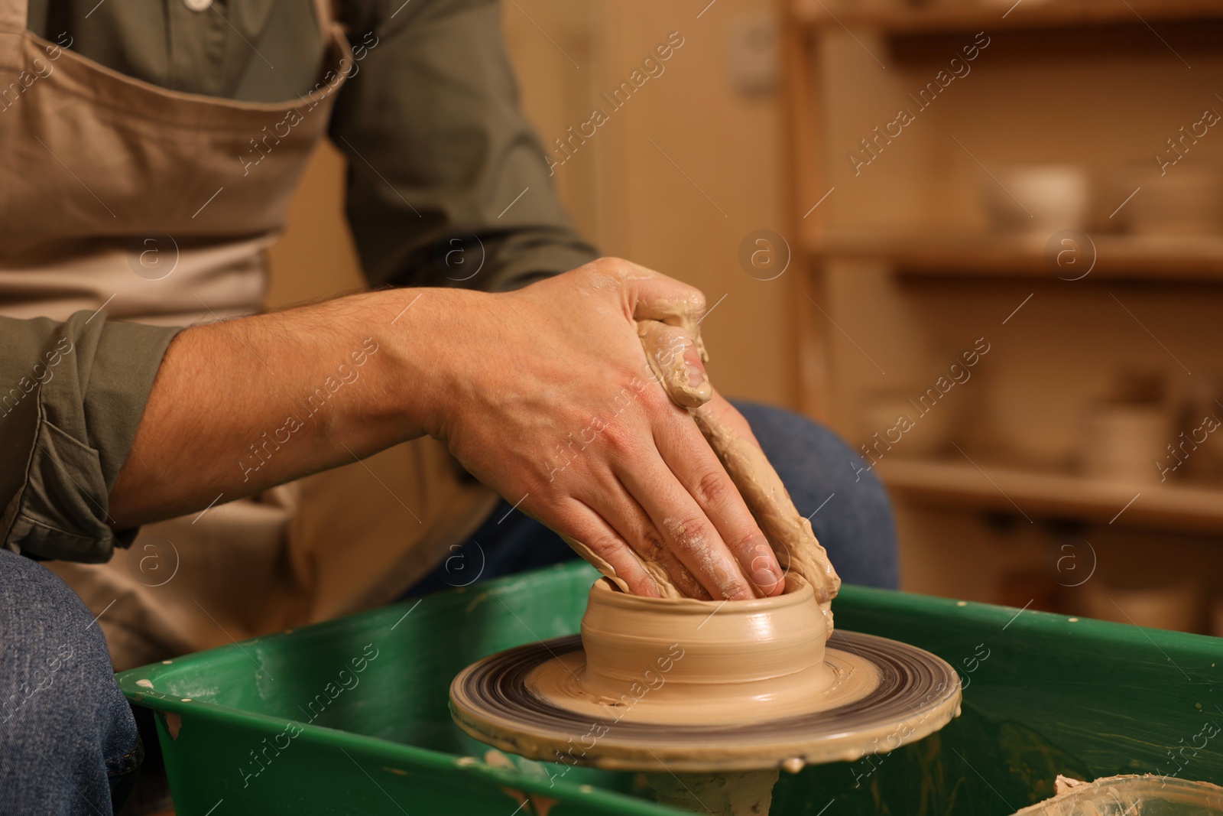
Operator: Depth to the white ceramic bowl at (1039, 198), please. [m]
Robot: 2.13
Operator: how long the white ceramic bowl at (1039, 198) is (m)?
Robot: 0.13
